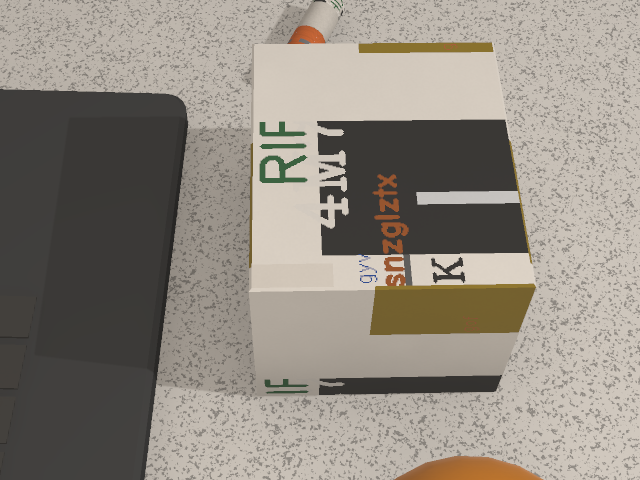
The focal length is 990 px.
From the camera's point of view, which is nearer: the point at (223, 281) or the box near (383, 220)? the box near (383, 220)
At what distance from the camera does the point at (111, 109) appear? 39 centimetres
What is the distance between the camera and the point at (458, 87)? 32 centimetres
